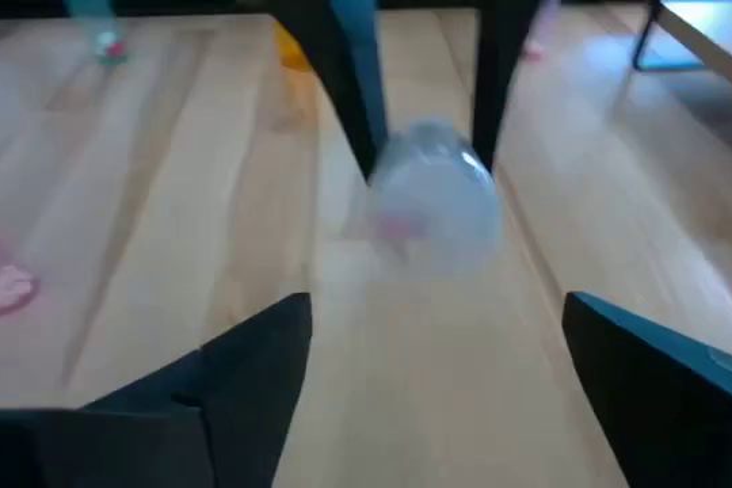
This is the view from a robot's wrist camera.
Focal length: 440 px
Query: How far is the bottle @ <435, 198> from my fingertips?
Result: About 30 mm.
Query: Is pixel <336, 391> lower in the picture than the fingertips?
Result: Yes.
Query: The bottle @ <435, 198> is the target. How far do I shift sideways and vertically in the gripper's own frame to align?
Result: Left 3 mm; up 29 mm.
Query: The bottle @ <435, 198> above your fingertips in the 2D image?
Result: Yes.
